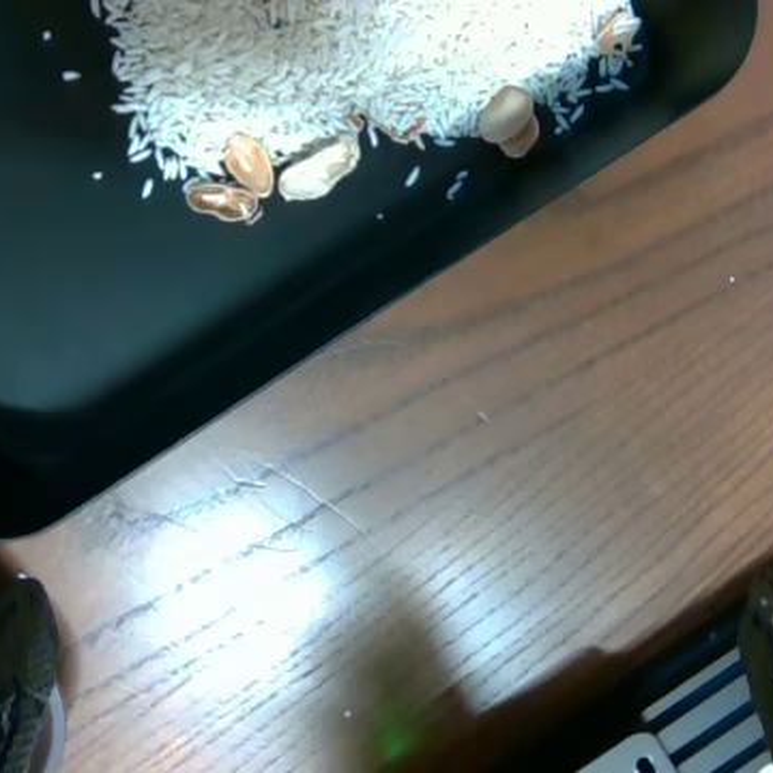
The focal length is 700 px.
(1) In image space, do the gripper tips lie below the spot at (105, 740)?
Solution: no
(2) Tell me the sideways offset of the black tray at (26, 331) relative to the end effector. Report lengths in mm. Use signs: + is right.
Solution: -112
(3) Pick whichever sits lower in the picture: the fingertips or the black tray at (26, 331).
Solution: the fingertips
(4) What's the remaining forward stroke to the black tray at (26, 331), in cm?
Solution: 13.0
